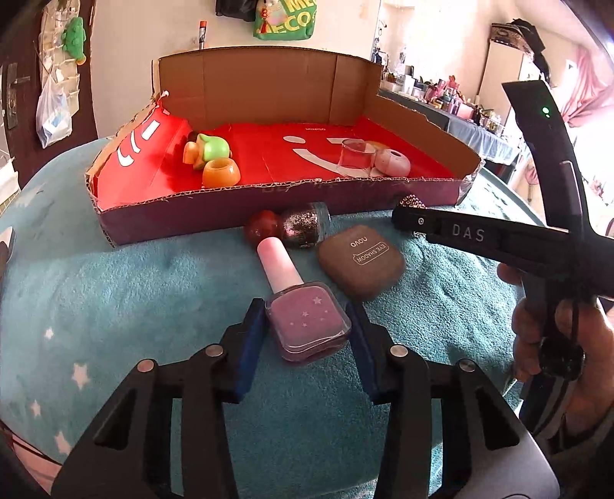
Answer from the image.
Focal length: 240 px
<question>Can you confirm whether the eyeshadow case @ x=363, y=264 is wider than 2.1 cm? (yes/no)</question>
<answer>yes</answer>
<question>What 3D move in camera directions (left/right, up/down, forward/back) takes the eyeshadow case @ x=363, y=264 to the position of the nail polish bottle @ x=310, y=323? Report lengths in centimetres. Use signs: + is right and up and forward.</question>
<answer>(-3.2, -2.3, -3.5)</answer>
